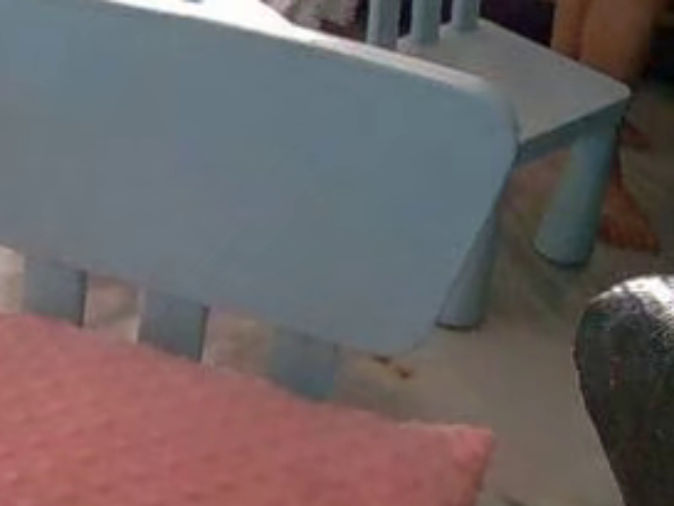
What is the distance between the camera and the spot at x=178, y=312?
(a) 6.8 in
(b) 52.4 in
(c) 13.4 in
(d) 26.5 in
d
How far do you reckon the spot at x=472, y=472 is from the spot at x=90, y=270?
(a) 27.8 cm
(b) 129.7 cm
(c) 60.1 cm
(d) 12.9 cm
a
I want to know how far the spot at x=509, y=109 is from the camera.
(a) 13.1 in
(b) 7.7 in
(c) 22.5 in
c
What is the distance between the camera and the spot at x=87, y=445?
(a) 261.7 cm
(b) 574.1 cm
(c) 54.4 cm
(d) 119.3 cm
c
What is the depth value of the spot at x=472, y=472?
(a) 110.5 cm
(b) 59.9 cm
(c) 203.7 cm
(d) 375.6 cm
b
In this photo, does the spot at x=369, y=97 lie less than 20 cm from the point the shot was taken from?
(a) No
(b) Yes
a
